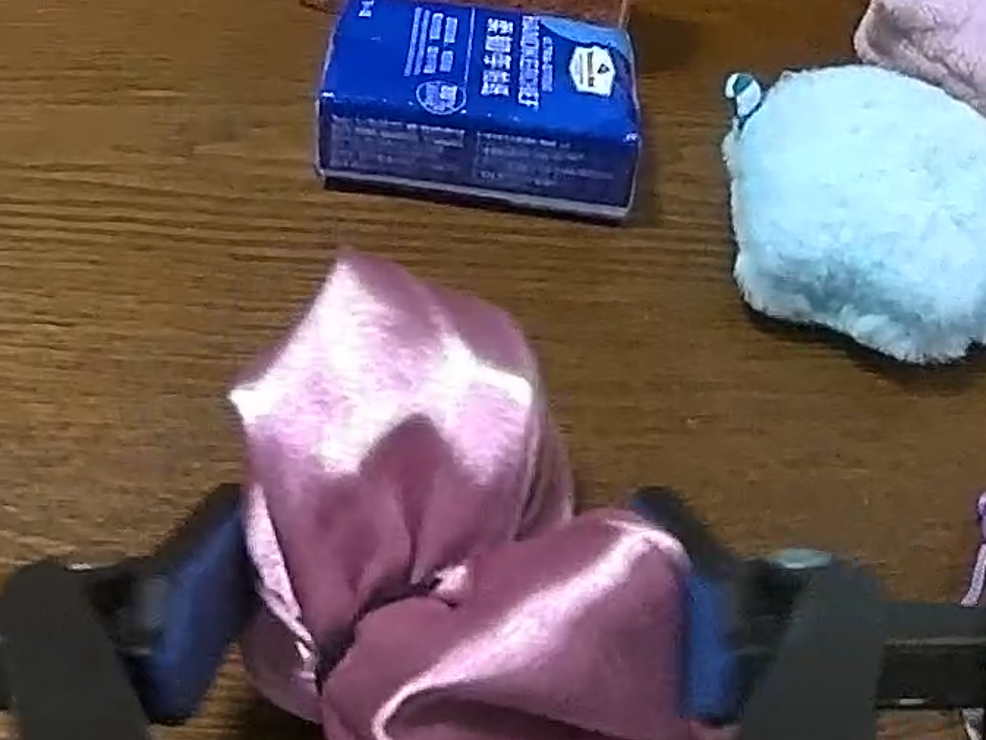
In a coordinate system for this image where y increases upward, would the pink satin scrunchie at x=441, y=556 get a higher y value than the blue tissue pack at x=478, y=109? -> no
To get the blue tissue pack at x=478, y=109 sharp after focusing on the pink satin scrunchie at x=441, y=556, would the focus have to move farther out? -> yes
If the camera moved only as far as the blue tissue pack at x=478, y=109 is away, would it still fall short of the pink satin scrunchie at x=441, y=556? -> no
